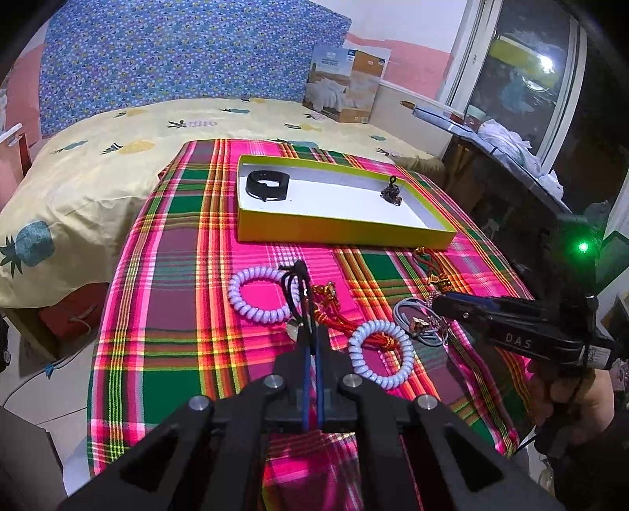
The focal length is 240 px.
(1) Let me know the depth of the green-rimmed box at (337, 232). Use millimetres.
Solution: 231 millimetres
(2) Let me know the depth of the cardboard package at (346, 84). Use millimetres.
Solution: 1116 millimetres
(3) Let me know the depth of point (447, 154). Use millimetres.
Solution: 1133 millimetres
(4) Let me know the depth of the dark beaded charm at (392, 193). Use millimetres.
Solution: 354 millimetres
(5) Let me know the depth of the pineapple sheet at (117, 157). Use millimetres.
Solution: 423 millimetres
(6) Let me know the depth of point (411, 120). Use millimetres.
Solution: 1220 millimetres
